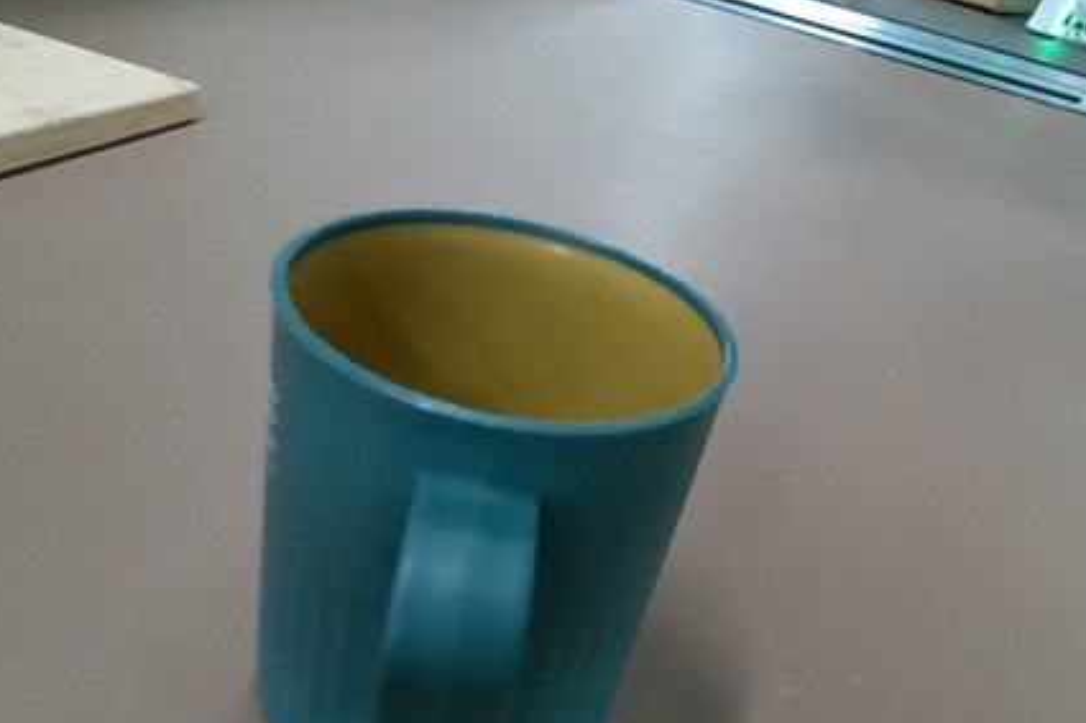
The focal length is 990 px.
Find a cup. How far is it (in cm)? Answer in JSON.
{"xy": [499, 389], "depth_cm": 21.7}
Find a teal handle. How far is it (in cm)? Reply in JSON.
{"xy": [461, 601], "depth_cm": 13.0}
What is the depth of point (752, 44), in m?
1.20
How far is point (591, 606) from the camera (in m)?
0.16
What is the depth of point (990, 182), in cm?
80.1
